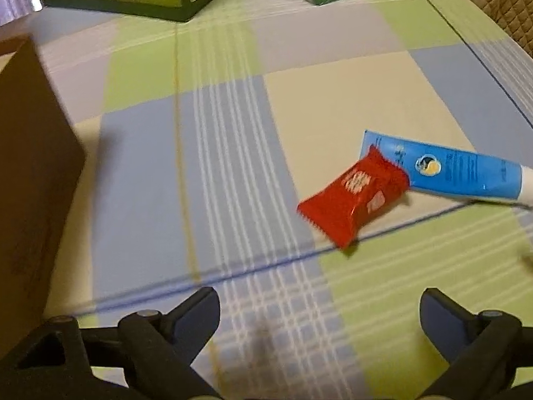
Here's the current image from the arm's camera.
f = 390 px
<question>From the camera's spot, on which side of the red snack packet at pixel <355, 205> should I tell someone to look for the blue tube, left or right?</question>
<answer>right</answer>
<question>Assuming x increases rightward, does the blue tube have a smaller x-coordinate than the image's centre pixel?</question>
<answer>no</answer>
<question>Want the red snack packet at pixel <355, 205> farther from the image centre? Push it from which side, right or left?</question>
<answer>left</answer>
